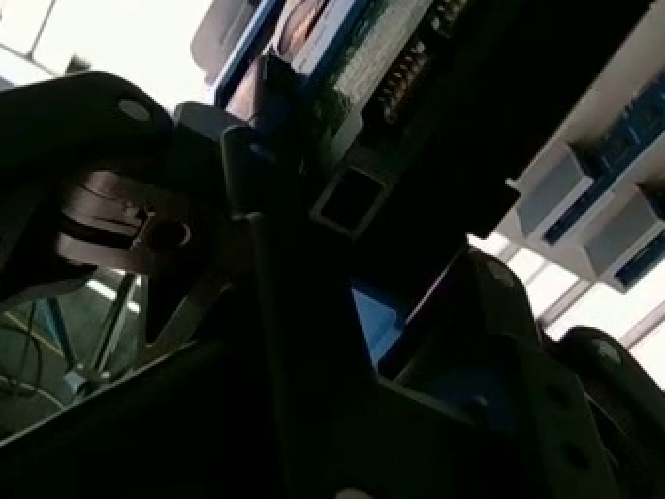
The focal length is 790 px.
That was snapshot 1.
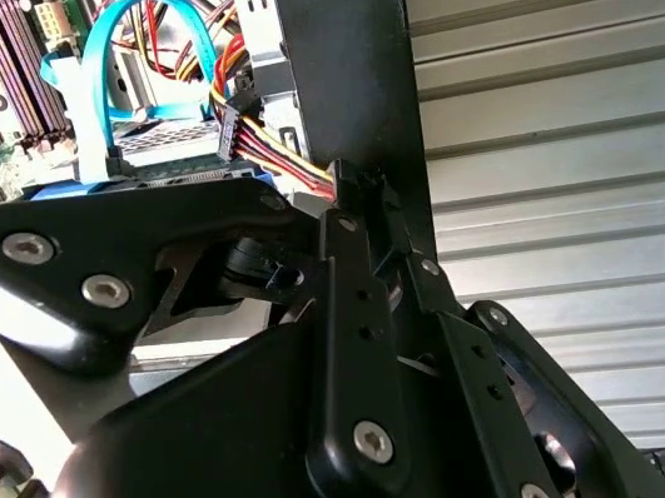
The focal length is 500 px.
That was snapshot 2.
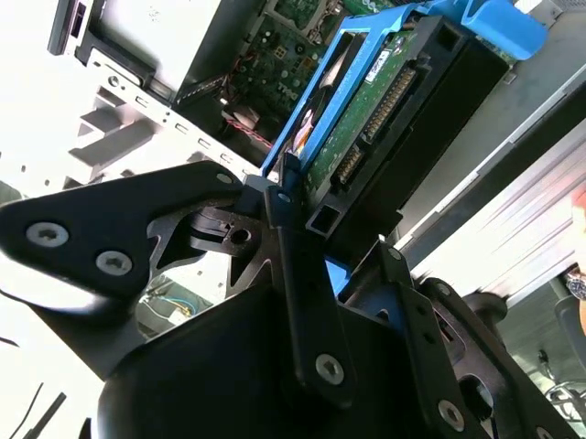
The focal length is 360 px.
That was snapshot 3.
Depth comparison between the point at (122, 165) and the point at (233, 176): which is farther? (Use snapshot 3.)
The point at (122, 165)

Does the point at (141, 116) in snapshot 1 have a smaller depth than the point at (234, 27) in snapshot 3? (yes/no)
Yes

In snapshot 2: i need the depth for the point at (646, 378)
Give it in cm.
40.9 centimetres

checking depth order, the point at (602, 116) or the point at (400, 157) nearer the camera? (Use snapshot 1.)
The point at (400, 157)

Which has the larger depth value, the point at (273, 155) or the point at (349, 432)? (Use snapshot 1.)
The point at (273, 155)

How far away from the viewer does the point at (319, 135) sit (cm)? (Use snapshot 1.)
12.9 centimetres

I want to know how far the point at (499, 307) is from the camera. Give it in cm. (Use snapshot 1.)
11.9 centimetres

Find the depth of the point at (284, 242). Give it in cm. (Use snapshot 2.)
11.3 centimetres

